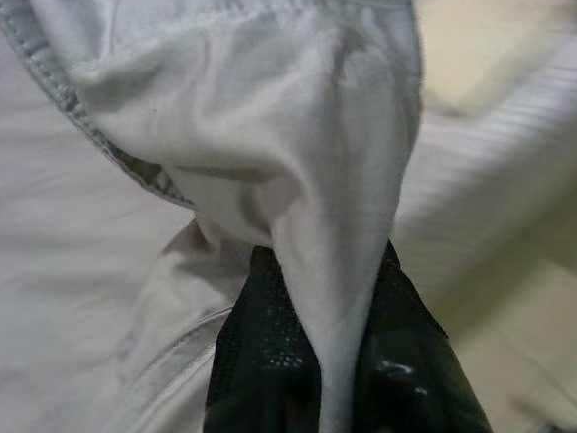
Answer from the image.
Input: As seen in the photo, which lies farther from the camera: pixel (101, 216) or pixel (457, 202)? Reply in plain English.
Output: Depth comparison of pixel (101, 216) and pixel (457, 202): the farther is pixel (457, 202).
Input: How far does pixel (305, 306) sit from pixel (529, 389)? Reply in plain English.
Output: The real-world distance between pixel (529, 389) and pixel (305, 306) is approximately 36.2 in.
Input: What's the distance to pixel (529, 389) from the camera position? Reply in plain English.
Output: Relative to the camera, pixel (529, 389) sits at a depth of 30.7 in.
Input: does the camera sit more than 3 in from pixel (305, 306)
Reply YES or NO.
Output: NO.
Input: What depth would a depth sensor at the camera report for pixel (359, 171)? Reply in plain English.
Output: The range from the camera to pixel (359, 171) is 2.5 in.
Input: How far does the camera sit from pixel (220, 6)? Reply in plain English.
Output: The distance between the camera and pixel (220, 6) comes out to 3.0 in.
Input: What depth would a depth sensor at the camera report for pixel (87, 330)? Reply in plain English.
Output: Along the camera's viewing axis, pixel (87, 330) is 10.6 in out.
